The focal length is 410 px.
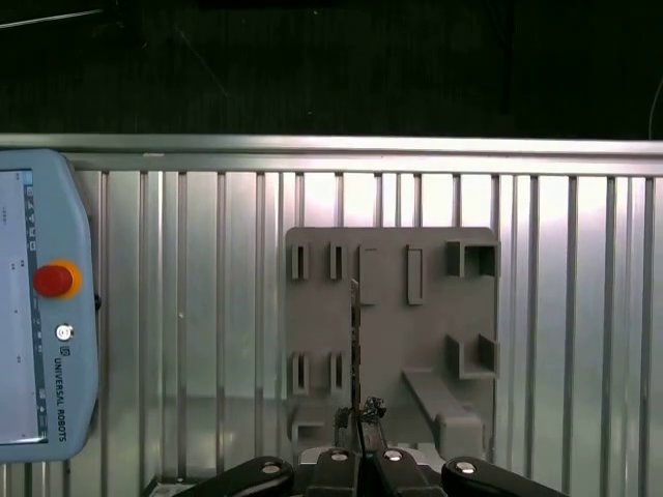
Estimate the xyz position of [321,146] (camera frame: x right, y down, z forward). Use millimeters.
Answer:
(-10, -107, 412)

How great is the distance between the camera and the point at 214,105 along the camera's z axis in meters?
1.203

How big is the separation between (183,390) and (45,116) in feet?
3.895

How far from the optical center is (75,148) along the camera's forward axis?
1.347ft

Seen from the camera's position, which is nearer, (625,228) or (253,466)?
(253,466)

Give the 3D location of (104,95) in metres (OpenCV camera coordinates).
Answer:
(-0.673, -0.465, 1.200)

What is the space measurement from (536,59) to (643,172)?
992 millimetres

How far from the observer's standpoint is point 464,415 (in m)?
0.281

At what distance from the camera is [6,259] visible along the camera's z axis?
1.250 feet

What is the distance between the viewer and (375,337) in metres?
0.410

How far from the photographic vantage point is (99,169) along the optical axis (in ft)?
1.350

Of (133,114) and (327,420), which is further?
(133,114)

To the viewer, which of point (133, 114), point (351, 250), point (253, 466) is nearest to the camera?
point (253, 466)

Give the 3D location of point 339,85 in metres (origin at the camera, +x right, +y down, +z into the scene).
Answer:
(0.022, -0.495, 1.207)

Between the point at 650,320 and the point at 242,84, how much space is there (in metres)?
1.134

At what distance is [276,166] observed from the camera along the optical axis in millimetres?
413

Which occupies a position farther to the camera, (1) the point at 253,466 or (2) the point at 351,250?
(2) the point at 351,250

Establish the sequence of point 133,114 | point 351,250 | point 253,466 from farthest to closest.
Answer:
point 133,114
point 351,250
point 253,466

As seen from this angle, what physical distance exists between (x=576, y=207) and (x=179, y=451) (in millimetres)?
479

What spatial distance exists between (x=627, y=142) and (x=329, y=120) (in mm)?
896

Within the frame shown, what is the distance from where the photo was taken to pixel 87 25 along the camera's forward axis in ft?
3.913

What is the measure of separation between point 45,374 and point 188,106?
3.280ft

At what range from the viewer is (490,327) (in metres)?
0.411
